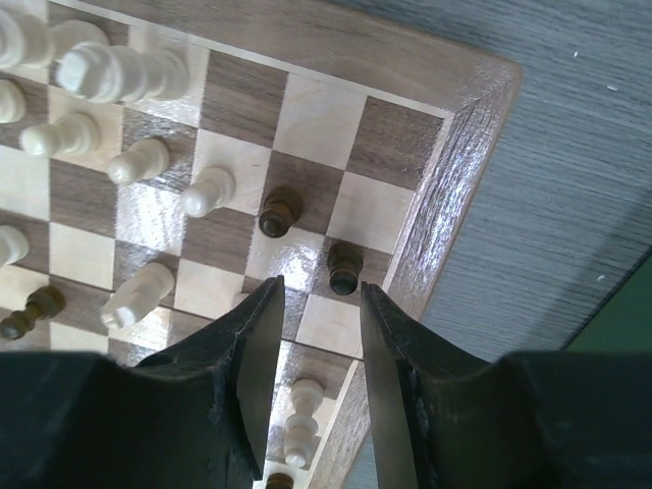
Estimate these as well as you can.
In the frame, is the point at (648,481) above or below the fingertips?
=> below
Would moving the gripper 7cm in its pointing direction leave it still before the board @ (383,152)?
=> no
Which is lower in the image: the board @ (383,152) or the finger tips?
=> the finger tips
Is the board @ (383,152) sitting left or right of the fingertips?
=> right
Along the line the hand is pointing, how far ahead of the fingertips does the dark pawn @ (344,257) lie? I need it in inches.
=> 0.7
